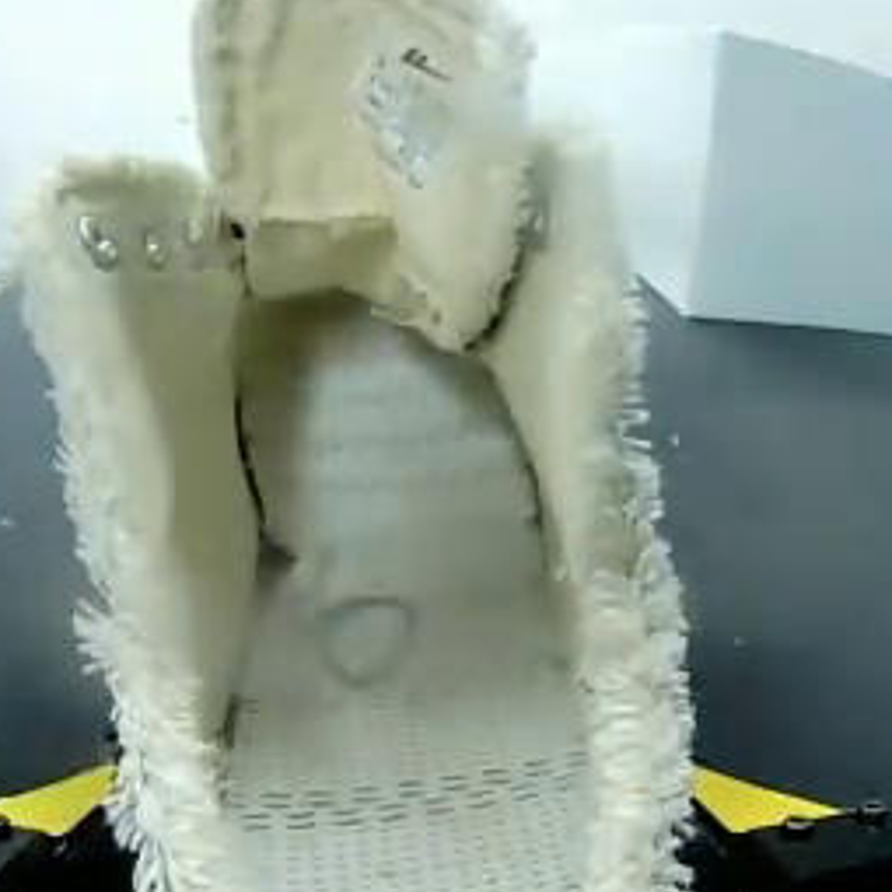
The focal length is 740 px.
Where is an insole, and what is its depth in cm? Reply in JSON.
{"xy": [411, 785], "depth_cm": 11.4}
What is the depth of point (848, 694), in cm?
14.1
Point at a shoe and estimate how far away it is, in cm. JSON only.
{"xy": [386, 627], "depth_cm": 14.3}
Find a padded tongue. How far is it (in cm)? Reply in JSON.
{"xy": [365, 78], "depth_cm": 13.9}
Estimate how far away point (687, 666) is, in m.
0.151
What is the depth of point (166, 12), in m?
1.182
